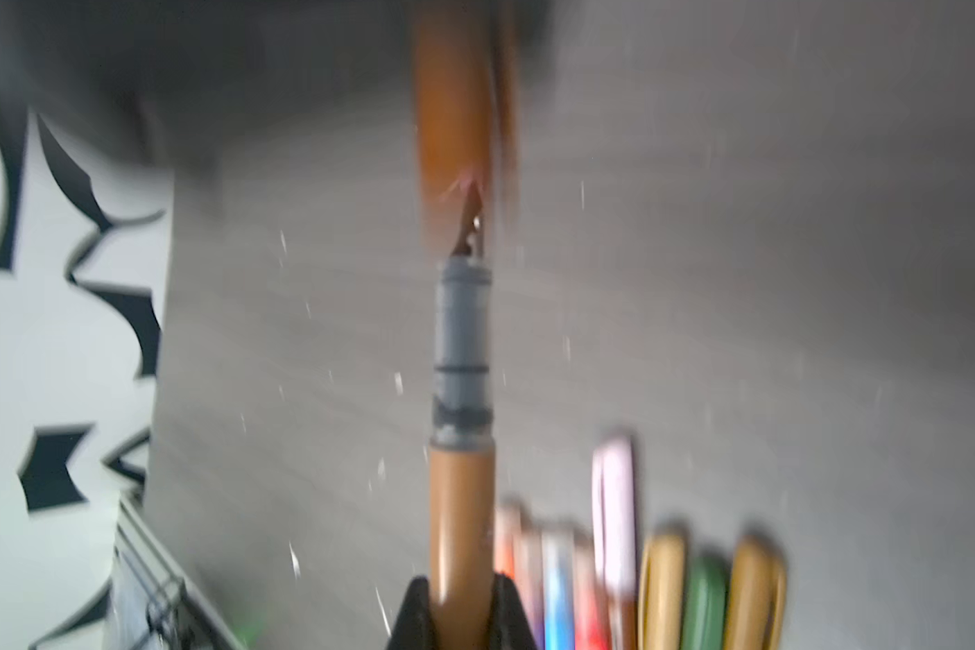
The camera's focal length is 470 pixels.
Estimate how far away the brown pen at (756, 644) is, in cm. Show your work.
Physical size ≈ 2.0 cm
Endpoints: (724, 640), (777, 647)
Size in pixels = sqrt((777 - 724)^2 + (647 - 640)^2) = 53 px
Depth = focal length * physical size / size in pixels = 470 * 2.0 / 53 = 17.7 cm
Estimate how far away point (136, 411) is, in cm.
62.0
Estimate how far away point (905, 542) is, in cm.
15.6
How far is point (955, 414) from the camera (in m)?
0.150
